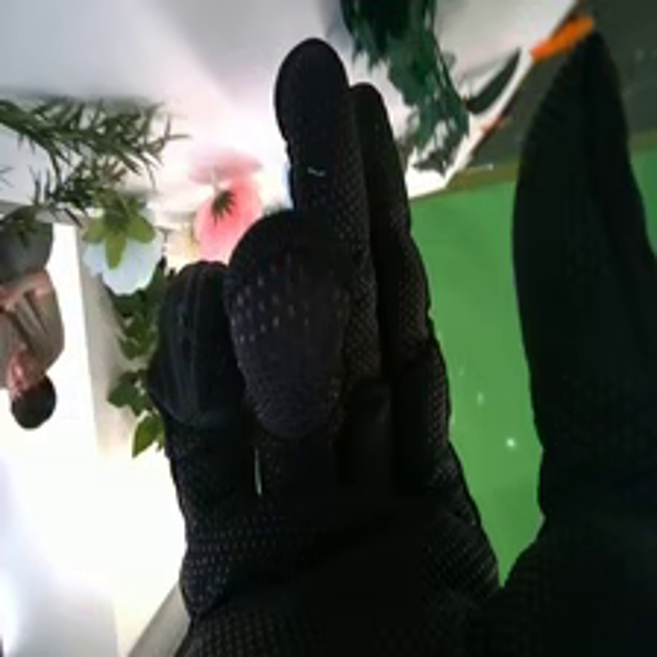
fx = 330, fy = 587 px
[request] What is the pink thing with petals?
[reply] flower
[request] If I'm looking through this camera, how far away is the point at <109, 438>? No need to be exact.
[reply] 2.6 m.
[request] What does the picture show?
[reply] A black, textured hand reaches across an upside-down view of flowers, leafy plants, a bright green surface and a person in the background.
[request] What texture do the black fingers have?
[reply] small raised dots
